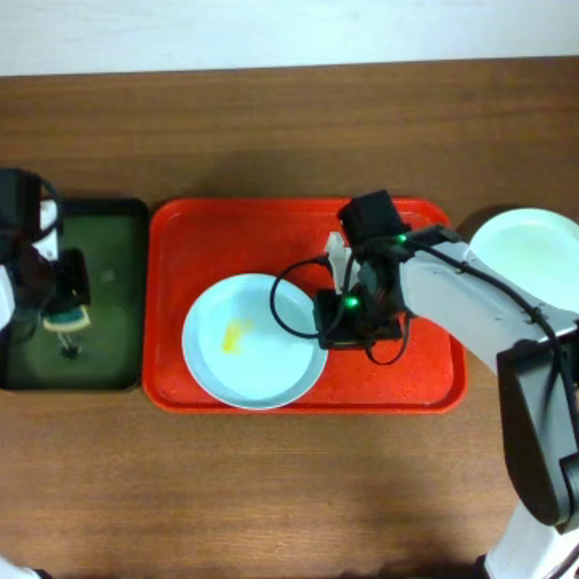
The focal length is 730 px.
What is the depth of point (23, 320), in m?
0.803
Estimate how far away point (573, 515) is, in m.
0.487
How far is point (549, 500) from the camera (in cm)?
48.7
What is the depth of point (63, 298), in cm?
79.3
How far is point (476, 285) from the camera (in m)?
0.584
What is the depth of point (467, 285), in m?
0.590
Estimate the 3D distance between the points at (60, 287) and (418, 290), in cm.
37.3
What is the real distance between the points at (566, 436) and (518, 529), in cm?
16.2
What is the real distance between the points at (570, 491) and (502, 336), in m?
0.111
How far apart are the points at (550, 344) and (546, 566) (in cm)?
20.4
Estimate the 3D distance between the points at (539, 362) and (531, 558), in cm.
21.2
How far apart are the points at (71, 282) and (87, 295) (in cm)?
2.3
